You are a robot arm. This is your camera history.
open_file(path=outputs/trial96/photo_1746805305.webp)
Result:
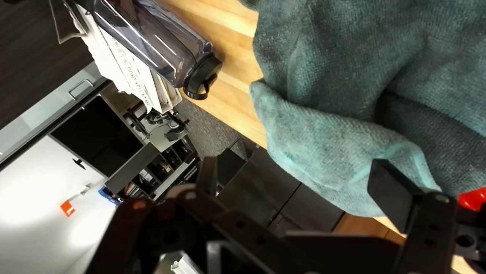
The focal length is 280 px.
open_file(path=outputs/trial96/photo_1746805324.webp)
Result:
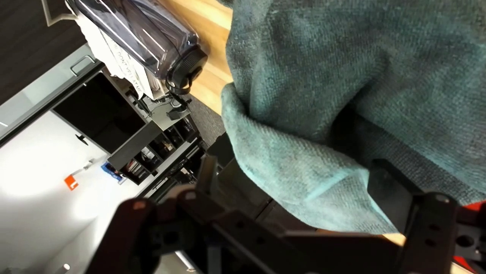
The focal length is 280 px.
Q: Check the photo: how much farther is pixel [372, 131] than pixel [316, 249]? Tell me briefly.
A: 9.5 cm more distance.
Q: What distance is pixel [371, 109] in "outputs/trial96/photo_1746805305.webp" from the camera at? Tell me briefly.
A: Around 17.4 cm.
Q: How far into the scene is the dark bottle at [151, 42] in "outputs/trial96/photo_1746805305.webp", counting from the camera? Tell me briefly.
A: That's 42.9 cm.
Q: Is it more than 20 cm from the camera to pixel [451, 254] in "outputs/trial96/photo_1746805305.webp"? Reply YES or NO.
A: NO
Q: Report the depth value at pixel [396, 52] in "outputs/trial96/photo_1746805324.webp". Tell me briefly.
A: Roughly 15.6 cm from the viewpoint.
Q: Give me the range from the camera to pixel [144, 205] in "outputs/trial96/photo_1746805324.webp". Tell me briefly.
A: It's about 10.5 cm away.
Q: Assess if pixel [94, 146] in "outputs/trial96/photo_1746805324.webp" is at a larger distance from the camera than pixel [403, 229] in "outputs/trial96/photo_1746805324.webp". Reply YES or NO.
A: YES
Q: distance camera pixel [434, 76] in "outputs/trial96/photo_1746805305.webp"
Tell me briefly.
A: It's 16.7 cm away.
